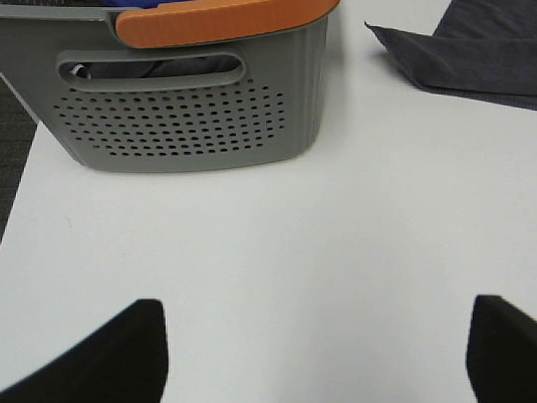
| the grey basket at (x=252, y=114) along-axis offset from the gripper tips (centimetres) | 28.6 |
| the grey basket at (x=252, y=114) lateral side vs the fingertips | left |
